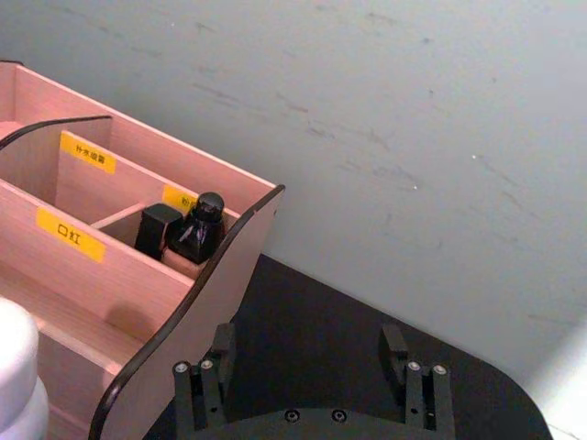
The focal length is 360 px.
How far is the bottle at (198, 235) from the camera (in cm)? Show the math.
Real size: about 4.1 cm
Edge pixels: (184, 256), (222, 200)
Size in the image = sqrt((222 - 184)^2 + (256 - 200)^2) = 68 px
Depth = focal length * real size / size in the image = 360 * 4.1 / 68 = 21.7 cm
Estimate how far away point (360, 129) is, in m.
0.381
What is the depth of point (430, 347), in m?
0.414
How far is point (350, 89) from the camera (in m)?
0.369
